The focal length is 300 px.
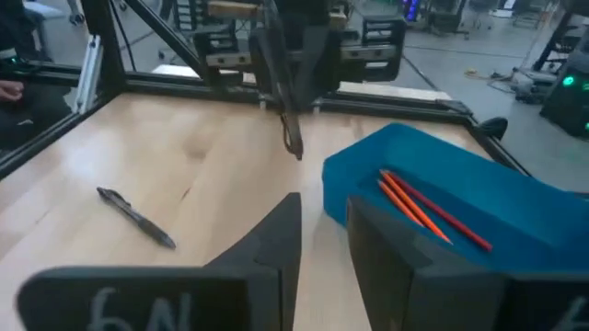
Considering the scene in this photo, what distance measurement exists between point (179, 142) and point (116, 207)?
0.157m

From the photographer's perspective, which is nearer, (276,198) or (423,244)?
(423,244)

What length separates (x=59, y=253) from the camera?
0.960 feet

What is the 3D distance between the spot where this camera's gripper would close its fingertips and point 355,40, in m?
0.206

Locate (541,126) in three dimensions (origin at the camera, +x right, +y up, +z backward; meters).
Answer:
(2.251, 0.340, -2.673)

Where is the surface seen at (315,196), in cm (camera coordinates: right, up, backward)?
(2.9, -4.3, -39.8)

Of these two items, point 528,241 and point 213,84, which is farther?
point 528,241

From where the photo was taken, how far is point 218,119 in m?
0.551

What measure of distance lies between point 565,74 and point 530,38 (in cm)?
200.2

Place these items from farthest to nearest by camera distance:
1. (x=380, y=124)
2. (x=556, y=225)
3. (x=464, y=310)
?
(x=380, y=124), (x=556, y=225), (x=464, y=310)

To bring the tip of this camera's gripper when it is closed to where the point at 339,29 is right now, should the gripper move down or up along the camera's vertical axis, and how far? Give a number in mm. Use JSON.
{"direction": "up", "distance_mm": 131}

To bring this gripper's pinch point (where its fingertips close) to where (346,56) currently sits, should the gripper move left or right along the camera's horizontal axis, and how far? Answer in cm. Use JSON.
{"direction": "right", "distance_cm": 3.7}

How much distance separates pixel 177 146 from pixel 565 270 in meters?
0.511

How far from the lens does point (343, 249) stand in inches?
12.97

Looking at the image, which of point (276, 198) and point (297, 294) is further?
point (276, 198)

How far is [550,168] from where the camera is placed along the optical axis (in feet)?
6.892

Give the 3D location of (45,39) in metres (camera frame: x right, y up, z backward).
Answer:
(-1.200, 0.605, -1.428)

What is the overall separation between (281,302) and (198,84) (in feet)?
2.072

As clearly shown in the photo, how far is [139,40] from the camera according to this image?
344.6 centimetres

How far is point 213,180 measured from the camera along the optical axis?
1.336 ft

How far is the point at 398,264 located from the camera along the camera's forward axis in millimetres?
66

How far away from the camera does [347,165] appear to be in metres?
0.386

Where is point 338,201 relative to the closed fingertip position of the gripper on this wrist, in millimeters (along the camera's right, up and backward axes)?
(41, -25, -233)

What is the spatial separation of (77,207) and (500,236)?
510 mm

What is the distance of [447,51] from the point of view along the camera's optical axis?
4.569 m

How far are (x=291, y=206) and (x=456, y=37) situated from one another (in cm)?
608.7

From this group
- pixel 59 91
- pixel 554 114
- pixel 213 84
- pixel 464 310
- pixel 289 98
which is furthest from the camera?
pixel 554 114
